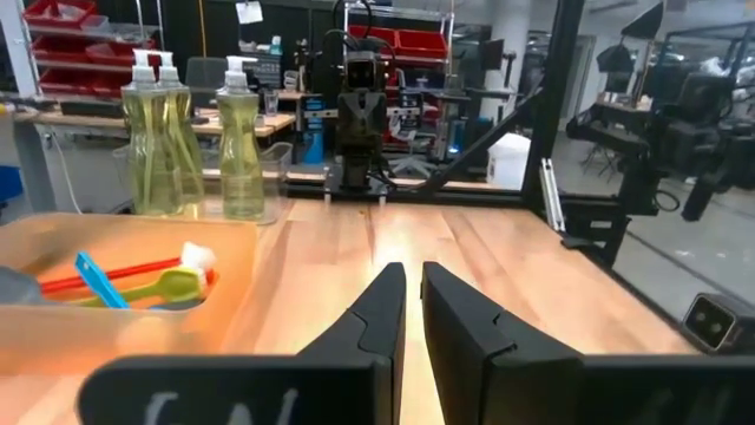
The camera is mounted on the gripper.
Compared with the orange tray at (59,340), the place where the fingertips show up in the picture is higher.
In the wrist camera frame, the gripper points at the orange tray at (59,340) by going down.
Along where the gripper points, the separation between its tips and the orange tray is 14.1cm.
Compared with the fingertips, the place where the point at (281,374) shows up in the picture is lower.
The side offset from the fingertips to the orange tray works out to 25.6cm left.
